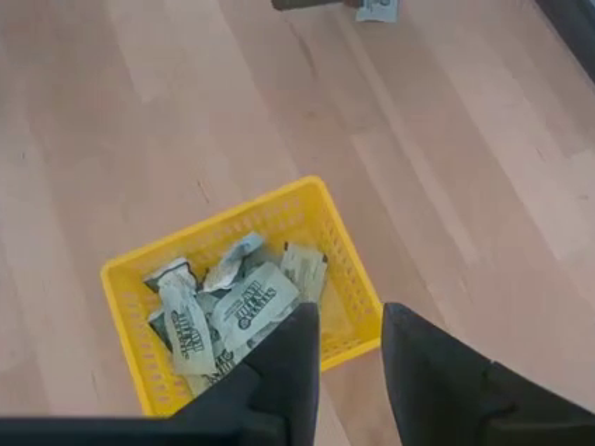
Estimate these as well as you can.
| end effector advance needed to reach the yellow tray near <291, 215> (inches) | 8.2 |
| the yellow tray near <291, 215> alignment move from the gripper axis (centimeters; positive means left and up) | [1.6, -3.2] |
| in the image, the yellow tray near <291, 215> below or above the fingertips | above |
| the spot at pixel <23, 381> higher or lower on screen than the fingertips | lower |
